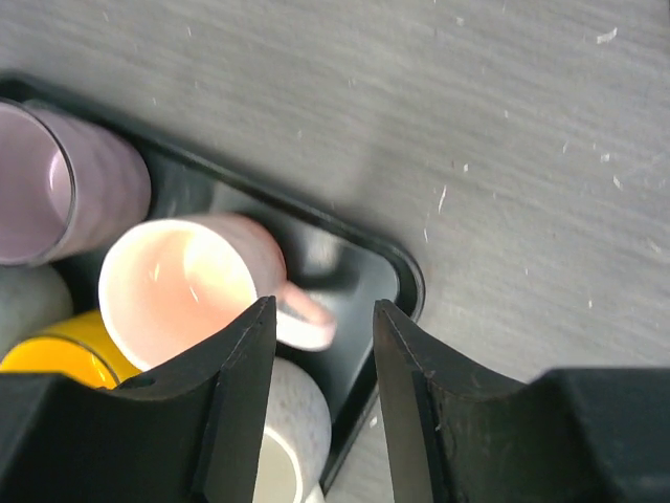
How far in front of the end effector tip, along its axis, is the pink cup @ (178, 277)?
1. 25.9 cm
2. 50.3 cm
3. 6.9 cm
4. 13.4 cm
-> 3. 6.9 cm
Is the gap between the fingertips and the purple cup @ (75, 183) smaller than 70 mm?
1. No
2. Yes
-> 1. No
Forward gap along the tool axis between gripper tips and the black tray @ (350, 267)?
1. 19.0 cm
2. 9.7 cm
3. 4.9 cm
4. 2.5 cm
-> 2. 9.7 cm
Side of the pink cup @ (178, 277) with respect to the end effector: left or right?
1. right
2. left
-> 2. left
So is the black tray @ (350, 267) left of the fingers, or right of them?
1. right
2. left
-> 1. right
